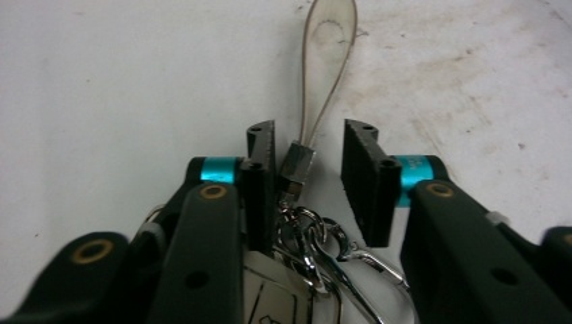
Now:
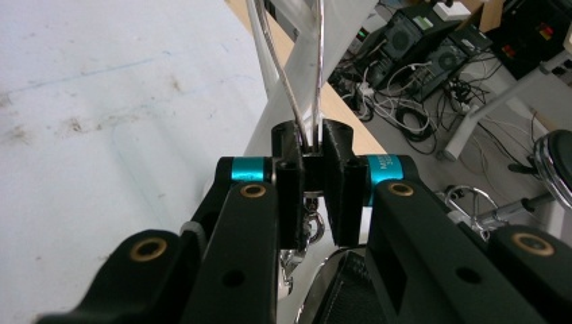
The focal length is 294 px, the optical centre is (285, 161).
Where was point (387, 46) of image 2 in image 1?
out of view
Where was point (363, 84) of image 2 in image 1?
out of view
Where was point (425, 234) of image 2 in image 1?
on the gripper
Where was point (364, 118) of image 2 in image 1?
out of view
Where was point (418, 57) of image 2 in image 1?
out of view
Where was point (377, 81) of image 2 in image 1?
out of view
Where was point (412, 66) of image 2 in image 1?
out of view
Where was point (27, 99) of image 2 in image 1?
out of view
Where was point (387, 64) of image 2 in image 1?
out of view
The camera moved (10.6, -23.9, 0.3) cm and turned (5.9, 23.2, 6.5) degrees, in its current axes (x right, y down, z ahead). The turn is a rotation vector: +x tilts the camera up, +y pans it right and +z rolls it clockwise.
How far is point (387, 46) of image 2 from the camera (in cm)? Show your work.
Same point in image 1: out of view, so can't triangulate
Depth ≈ 132.7 cm
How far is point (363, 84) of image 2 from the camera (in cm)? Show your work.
Same point in image 1: out of view, so can't triangulate
Depth ≈ 133.8 cm
